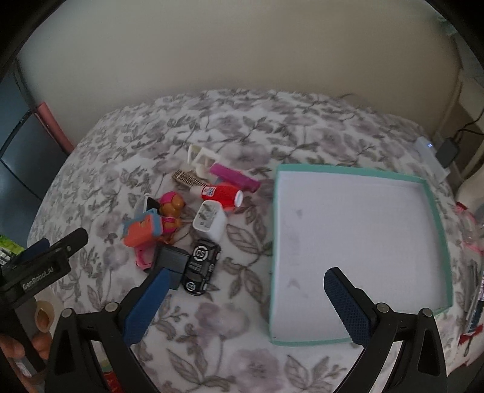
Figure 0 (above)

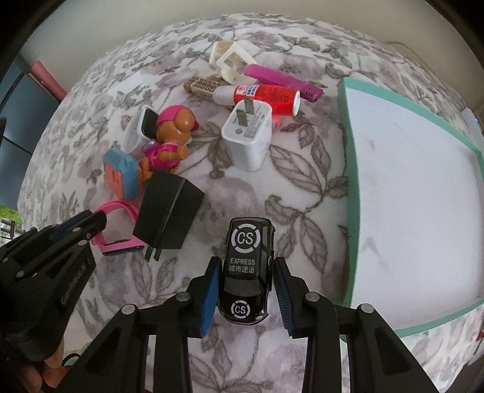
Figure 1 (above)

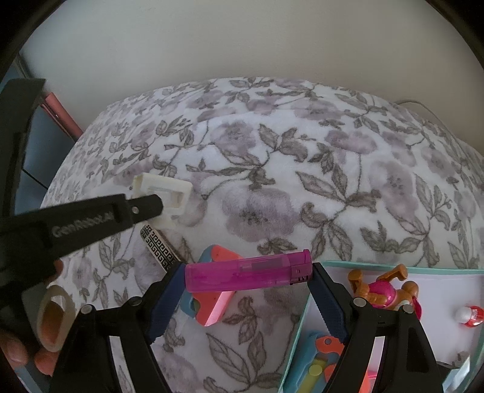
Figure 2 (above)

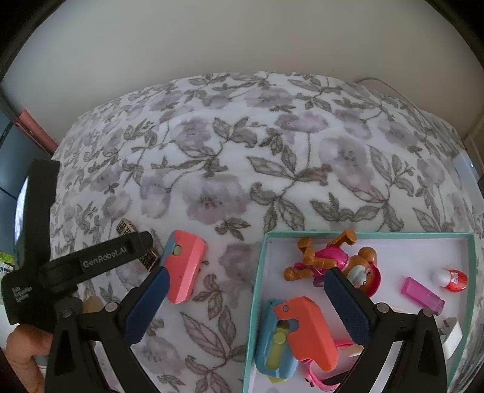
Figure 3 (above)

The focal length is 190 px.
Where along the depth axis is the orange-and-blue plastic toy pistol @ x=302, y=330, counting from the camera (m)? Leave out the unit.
0.115
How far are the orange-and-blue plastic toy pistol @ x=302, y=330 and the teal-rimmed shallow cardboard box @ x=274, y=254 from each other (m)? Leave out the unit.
0.073
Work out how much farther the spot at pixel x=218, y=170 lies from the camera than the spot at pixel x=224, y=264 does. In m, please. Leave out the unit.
0.034
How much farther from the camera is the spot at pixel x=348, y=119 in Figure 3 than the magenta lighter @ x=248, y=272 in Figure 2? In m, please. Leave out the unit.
0.105
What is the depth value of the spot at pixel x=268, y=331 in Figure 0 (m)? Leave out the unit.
0.186
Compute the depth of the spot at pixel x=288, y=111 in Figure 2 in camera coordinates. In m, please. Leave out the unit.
0.238
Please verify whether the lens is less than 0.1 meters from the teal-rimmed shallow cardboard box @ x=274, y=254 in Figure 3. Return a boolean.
False
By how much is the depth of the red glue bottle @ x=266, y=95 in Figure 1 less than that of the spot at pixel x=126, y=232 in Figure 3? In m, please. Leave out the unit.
0.066
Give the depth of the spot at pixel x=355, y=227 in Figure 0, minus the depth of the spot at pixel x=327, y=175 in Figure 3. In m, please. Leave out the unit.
0.040
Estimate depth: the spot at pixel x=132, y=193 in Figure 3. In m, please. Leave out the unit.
0.228
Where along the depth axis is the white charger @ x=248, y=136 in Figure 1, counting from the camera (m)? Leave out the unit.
0.115
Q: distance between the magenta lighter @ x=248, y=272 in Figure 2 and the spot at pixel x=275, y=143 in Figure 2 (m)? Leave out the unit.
0.168
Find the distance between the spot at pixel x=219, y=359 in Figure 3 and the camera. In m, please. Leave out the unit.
0.140
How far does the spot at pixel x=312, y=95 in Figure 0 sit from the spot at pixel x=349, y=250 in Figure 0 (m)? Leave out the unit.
0.420
